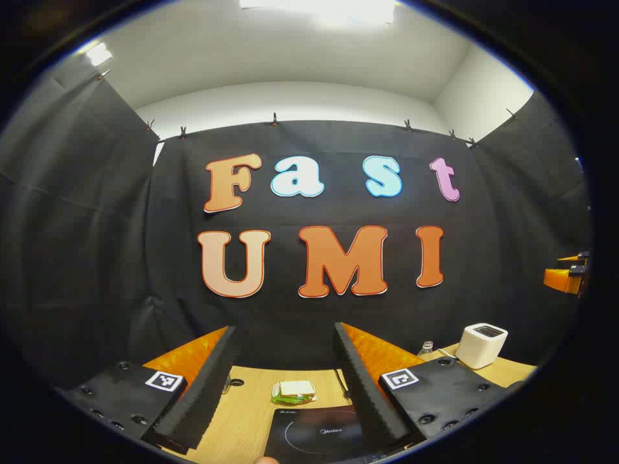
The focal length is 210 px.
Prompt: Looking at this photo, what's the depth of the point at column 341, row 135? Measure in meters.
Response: It's roughly 0.942 m from the lens.

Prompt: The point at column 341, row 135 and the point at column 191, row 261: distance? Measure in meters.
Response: Close to 0.995 m.

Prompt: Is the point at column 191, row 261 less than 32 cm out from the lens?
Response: no

